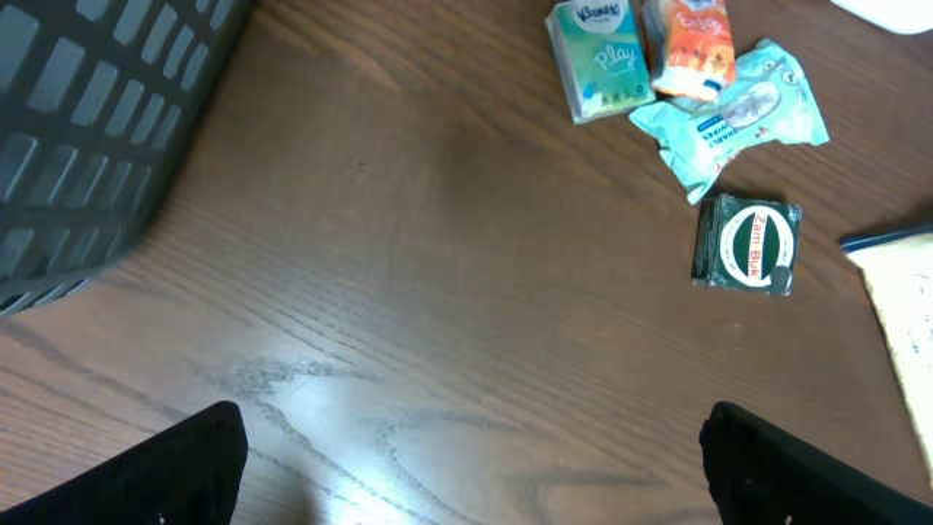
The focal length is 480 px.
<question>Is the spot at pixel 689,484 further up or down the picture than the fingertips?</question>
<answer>Down.</answer>
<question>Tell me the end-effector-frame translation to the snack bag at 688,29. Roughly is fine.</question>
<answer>Right 13 centimetres, up 7 centimetres and forward 25 centimetres.</answer>
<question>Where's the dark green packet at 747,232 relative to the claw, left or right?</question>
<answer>Right.</answer>
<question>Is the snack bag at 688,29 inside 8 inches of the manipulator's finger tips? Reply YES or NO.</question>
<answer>NO.</answer>
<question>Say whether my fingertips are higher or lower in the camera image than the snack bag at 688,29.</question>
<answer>Lower.</answer>
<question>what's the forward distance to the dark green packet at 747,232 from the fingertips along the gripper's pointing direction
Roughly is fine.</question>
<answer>Roughly 23 centimetres.</answer>
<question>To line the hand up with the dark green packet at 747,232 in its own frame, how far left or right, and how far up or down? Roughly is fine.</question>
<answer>Right 19 centimetres and down 5 centimetres.</answer>
